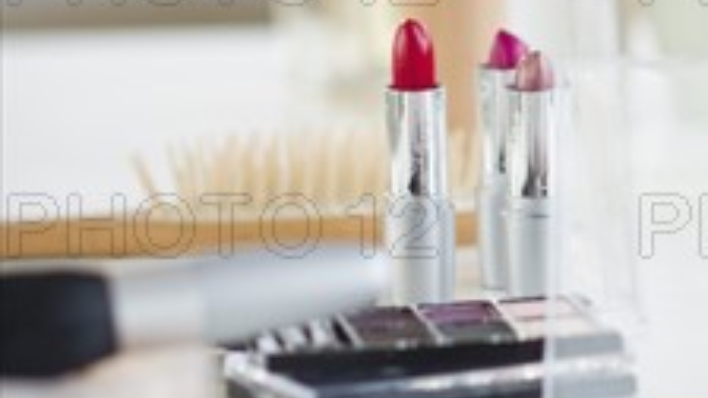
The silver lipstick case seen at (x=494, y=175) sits 131.3 centimetres from the camera.
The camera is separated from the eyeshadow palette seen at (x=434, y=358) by 120.0 centimetres.
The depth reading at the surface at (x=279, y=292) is 121.2 centimetres.
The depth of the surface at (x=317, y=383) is 118.9 centimetres.
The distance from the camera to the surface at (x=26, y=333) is 114.7 centimetres.
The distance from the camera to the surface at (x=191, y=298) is 116.6 centimetres.
